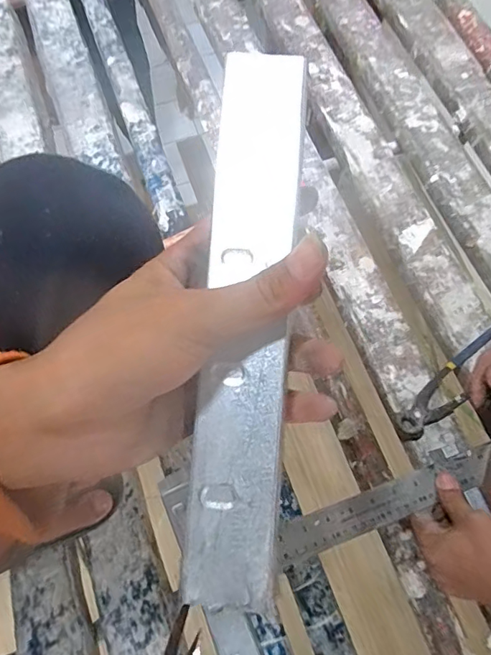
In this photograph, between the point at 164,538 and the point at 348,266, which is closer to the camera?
the point at 164,538

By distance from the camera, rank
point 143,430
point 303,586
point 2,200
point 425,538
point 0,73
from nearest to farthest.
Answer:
point 143,430 < point 2,200 < point 425,538 < point 303,586 < point 0,73

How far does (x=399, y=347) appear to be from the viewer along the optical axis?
2.013ft

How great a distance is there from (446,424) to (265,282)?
1.502ft

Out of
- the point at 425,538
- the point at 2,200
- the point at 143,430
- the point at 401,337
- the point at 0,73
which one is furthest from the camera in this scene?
the point at 0,73

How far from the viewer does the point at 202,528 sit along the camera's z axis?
209mm

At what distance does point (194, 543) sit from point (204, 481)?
0.026 metres

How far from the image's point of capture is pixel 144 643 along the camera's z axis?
1.666 ft

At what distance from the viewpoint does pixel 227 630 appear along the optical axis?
0.489 m

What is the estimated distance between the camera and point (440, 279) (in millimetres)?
652

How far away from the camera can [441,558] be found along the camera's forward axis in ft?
1.524

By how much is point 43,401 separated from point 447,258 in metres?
0.608

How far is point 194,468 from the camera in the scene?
0.212 meters

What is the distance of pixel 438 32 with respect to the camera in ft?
2.698

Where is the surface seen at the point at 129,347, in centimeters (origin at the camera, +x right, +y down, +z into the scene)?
(-4.3, 0.8, 18.2)

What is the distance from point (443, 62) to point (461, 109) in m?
0.098

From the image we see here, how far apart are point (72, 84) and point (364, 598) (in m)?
2.022

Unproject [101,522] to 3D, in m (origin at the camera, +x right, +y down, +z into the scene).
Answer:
(-0.158, 0.214, 0.543)

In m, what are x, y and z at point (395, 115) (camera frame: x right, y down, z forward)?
(0.233, -0.329, 0.769)

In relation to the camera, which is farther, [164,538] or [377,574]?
[377,574]

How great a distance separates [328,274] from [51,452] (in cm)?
51.3

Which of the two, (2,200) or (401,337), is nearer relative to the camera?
(2,200)

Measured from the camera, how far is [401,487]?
19.98 inches
